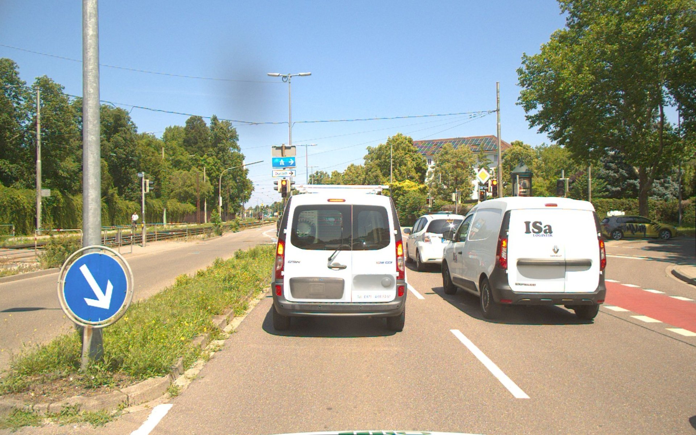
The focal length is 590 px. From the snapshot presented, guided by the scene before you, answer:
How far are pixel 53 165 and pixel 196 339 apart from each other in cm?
4514

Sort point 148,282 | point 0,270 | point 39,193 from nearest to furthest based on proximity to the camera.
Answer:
1. point 148,282
2. point 0,270
3. point 39,193

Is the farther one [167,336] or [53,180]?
[53,180]

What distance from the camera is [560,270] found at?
839cm

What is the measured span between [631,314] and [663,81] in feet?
129

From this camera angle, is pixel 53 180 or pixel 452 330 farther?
pixel 53 180

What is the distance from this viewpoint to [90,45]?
5.41m

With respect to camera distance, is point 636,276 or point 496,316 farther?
point 636,276

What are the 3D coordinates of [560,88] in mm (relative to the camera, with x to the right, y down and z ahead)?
(14326, -8284, 40586)

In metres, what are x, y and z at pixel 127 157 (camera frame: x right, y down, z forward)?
(-27.55, -6.58, 71.40)

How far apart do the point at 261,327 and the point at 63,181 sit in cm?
5282

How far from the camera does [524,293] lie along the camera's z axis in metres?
8.23

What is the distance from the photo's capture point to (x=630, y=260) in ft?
66.8

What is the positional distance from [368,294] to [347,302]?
28 cm

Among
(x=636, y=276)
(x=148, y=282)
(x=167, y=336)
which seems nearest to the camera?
(x=167, y=336)

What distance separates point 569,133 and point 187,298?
151ft

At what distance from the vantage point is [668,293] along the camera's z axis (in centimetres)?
1161

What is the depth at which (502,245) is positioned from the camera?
842 centimetres

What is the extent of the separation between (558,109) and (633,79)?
6.34 meters

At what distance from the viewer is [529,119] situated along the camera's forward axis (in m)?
48.9

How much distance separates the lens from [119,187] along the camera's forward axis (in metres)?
70.4

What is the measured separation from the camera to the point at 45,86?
1753 inches

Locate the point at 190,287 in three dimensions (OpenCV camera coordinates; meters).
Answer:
(-2.86, 1.24, 10.28)
